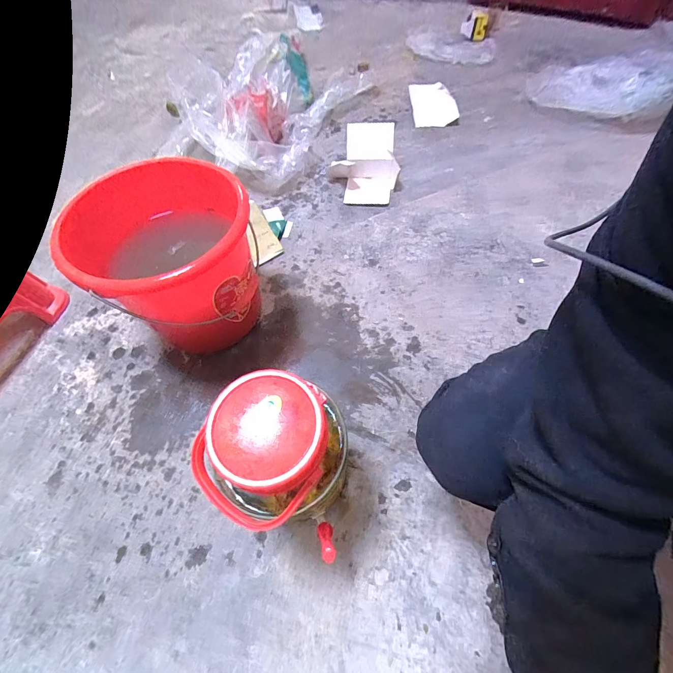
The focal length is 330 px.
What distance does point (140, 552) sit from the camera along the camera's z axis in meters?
0.545

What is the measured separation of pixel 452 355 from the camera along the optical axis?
72.1 cm

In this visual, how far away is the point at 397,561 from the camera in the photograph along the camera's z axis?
535 mm

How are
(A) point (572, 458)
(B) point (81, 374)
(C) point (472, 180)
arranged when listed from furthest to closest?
(C) point (472, 180)
(B) point (81, 374)
(A) point (572, 458)

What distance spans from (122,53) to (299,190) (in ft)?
4.185

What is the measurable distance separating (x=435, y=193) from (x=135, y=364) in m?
0.926

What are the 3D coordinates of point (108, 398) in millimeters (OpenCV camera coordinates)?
(-468, 127, 683)

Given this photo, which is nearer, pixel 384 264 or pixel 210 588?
pixel 210 588

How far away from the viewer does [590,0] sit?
33.18 inches

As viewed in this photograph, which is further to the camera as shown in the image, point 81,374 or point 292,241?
point 292,241

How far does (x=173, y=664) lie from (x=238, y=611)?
10.3cm

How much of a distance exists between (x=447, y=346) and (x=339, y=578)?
47.7 cm

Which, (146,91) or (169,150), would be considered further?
(146,91)

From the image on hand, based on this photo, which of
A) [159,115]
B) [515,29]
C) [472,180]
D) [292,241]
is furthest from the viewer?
[515,29]

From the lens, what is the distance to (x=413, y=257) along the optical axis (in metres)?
0.868

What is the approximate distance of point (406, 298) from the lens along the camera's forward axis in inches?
31.68

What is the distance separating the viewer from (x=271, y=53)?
1092 millimetres

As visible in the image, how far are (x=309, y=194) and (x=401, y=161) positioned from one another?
0.345 m

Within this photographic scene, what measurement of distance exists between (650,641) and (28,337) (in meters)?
1.097

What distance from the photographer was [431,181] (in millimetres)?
1044

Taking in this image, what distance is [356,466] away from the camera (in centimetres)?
60.5

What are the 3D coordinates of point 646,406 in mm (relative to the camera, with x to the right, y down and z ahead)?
(170, 38, 182)

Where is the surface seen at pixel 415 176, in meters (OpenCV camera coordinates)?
(0.249, -0.504, 1.050)
